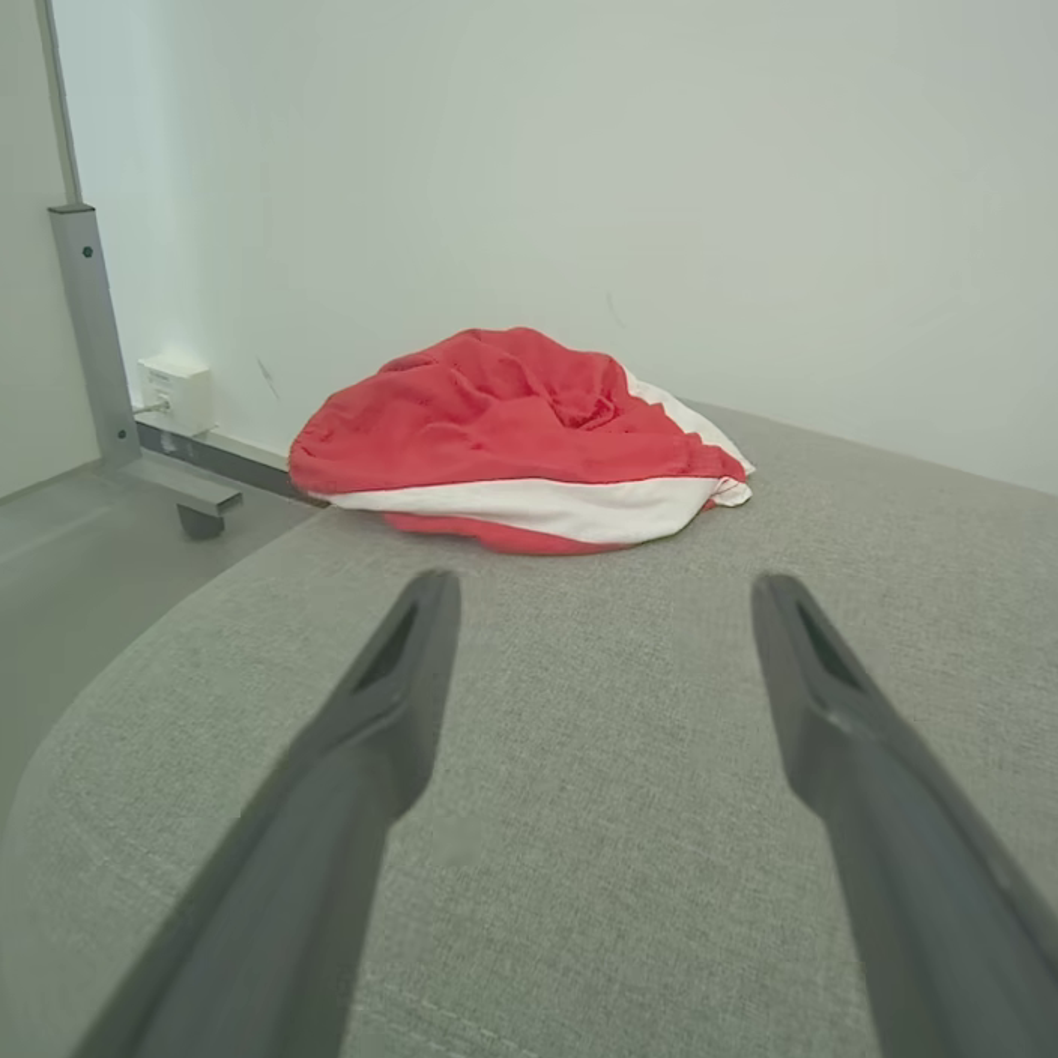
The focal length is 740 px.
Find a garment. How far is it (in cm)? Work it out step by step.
Location: (517, 436)
Opposite edges: (327, 400), (750, 490)
Size in the image = √((750 - 327)² + (490 - 400)²) = 432 px
True size ≈ 24.6 cm
Depth = focal length × true size / size in the image = 740 × 24.6 / 432 = 42.1 cm
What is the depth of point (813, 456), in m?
0.486
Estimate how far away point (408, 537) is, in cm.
36.3
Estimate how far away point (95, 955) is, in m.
0.199
